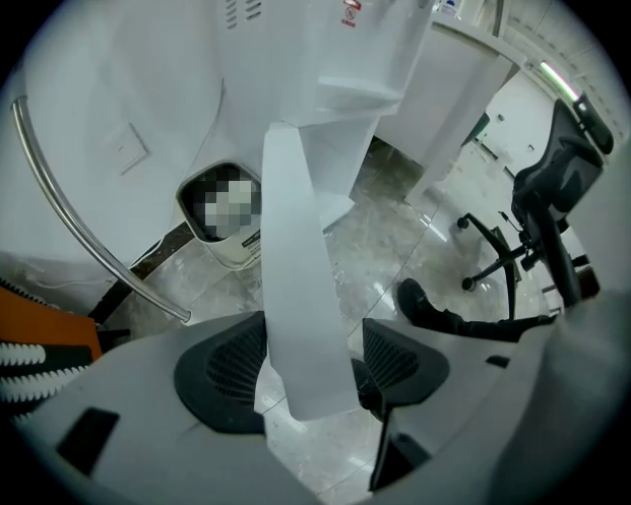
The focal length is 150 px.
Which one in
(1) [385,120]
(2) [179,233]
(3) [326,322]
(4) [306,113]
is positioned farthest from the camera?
(1) [385,120]

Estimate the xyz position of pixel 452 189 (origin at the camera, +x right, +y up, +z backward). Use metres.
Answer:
(1.025, 0.463, -0.867)

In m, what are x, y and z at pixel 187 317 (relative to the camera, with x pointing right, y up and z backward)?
(-0.216, -0.112, -0.206)

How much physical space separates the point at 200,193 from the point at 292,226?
0.399 metres

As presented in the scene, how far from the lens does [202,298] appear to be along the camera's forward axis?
426 mm

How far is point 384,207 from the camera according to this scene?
66.3 cm

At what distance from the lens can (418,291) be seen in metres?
0.452

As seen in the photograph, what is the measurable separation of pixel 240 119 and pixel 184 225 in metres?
0.390

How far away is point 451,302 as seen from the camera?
50.8 cm

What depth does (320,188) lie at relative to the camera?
0.563m

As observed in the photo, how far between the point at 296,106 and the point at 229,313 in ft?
1.714

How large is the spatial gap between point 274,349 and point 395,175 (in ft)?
3.316

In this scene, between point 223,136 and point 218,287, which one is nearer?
point 223,136

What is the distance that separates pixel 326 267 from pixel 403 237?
0.628 m

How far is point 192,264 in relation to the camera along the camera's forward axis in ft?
1.511

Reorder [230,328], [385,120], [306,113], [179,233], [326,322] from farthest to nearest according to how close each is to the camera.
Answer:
[385,120], [179,233], [306,113], [326,322], [230,328]

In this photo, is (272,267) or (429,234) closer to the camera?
(272,267)

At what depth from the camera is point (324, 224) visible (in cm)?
53.7

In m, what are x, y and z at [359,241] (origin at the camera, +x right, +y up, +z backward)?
(0.166, 0.042, -0.571)

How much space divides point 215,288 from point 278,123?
487 mm

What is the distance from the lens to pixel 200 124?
252mm

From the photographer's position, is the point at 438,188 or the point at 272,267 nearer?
the point at 272,267

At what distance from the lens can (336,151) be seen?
433 millimetres
